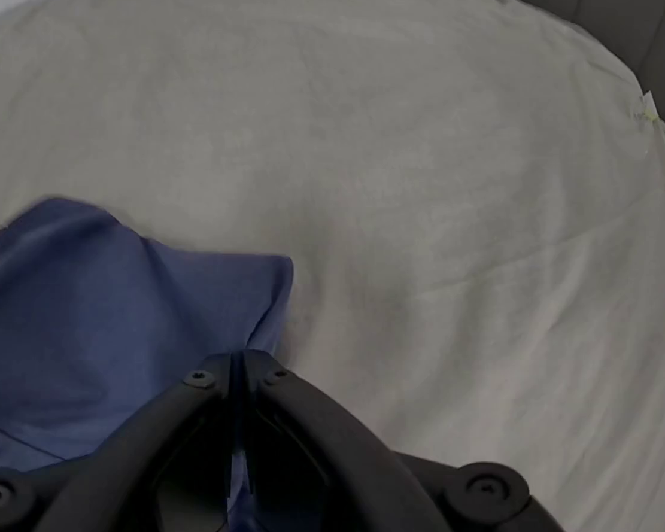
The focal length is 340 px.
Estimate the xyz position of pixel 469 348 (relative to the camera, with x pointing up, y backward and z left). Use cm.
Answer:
(-4.4, -16.9, -7.2)

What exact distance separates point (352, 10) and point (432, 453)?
42.1 cm

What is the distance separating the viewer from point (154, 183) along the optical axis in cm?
18.0

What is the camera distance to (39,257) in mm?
132

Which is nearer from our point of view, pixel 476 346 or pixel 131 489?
pixel 131 489

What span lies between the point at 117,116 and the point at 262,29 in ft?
0.589

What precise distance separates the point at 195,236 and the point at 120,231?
0.133ft

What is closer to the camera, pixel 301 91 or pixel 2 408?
pixel 2 408

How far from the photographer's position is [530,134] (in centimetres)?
25.0

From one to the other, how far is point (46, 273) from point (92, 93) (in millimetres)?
179

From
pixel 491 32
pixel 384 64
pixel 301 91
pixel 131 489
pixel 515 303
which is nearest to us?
pixel 131 489

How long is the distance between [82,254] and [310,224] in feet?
0.406

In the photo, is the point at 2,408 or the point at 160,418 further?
the point at 2,408

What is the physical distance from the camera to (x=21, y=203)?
155 mm

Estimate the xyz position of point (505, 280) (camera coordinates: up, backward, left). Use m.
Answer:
(-0.012, -0.188, -0.102)

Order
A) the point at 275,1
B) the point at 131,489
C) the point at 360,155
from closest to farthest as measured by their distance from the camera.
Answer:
the point at 131,489 → the point at 360,155 → the point at 275,1

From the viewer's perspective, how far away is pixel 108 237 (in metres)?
0.147

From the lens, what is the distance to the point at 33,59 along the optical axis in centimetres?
22.8

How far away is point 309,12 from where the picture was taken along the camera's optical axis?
310 millimetres

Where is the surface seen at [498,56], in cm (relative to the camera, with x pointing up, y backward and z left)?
(21.7, -31.1, -20.3)

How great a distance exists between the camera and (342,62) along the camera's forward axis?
0.856 feet

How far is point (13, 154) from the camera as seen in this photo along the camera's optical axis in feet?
0.553

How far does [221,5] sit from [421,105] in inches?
11.02
